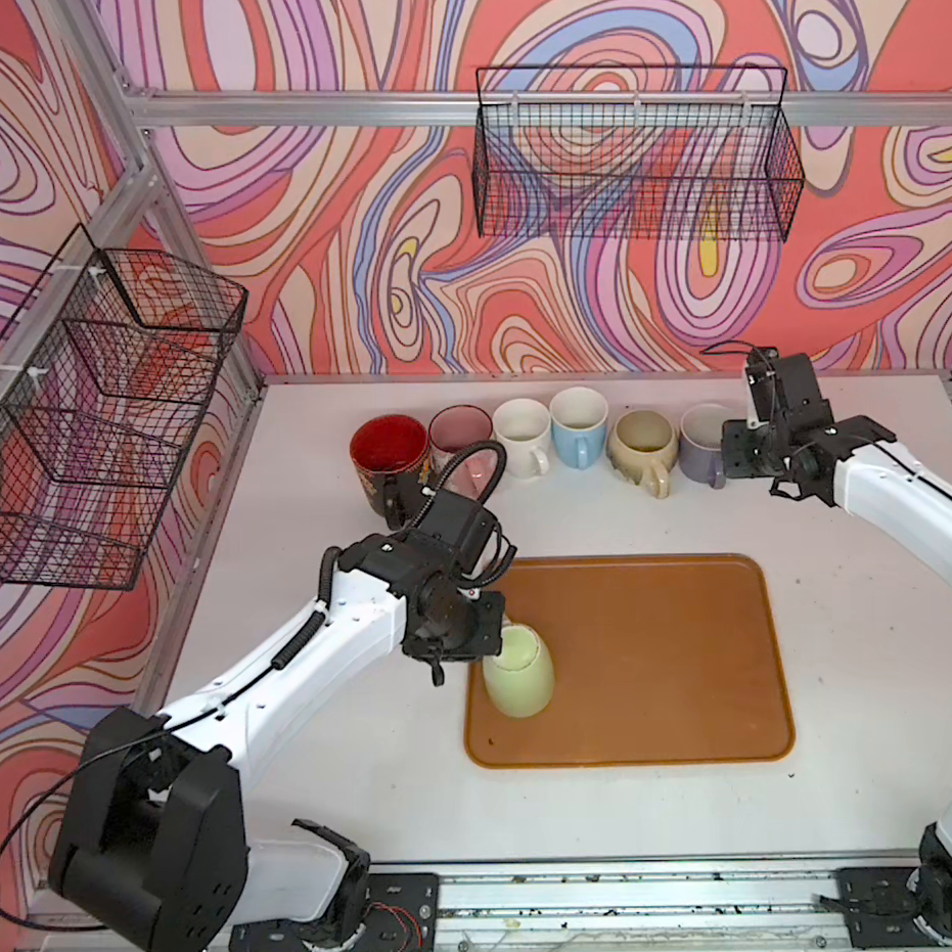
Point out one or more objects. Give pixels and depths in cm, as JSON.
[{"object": "beige ceramic teapot", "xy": [643, 438], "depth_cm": 111.0}]
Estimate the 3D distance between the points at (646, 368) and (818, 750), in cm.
65.1
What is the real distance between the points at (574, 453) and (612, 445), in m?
0.059
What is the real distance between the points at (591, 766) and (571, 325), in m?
0.664
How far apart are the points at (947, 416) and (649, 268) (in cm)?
53.8
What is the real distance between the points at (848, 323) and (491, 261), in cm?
57.4
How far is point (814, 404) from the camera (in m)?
0.726
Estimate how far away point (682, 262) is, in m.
1.115
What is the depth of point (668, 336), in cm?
122.4
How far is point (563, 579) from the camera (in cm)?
98.1
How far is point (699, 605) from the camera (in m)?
0.970
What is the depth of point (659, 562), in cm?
101.3
